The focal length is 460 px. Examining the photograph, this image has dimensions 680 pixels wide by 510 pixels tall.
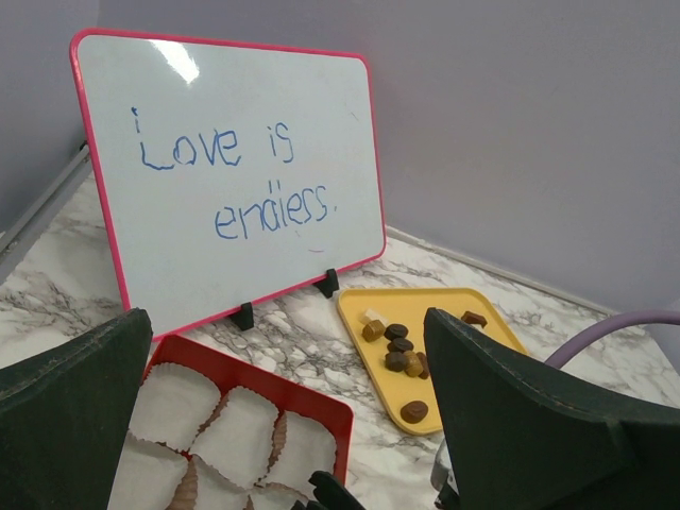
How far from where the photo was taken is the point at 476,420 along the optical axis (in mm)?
108

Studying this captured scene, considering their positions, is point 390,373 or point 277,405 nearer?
point 277,405

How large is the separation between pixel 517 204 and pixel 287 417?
58.9 centimetres

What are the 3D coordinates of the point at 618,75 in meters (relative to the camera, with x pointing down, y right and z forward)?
(-0.262, 0.407, 0.701)

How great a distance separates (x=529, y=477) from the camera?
0.084m

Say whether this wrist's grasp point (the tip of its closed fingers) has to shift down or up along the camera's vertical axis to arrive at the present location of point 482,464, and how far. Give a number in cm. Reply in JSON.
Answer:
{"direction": "down", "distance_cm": 2.6}

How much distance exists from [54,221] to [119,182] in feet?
0.588

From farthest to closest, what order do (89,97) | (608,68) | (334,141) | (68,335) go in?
(608,68) → (334,141) → (68,335) → (89,97)

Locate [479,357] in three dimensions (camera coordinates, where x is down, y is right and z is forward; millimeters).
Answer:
(23, 31, 106)

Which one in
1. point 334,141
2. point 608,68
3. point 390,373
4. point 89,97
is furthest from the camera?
point 608,68

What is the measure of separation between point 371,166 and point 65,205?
1.387 ft

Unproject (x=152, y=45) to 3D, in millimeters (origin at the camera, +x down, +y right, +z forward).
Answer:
(-206, -184, 439)

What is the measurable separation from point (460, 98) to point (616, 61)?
0.219 meters

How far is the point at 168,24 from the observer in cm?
64.1

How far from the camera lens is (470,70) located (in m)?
0.692

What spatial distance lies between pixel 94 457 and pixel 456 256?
83.5cm

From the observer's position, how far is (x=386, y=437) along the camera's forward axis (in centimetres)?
51.9

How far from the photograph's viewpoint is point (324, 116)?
0.619 metres

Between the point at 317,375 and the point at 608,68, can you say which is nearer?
the point at 317,375

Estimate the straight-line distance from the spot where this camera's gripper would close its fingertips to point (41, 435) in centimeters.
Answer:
7.7

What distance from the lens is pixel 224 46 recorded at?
50.1 centimetres

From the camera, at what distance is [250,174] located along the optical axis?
532 mm

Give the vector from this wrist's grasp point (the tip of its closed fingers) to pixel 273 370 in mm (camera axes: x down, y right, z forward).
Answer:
(111, -58, 371)

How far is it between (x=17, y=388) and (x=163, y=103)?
0.428 meters

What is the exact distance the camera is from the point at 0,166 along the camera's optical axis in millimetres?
485

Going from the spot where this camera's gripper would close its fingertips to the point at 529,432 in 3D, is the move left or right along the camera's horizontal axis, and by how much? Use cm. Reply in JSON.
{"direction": "right", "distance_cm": 5.1}

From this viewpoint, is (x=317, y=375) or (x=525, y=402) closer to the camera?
(x=525, y=402)
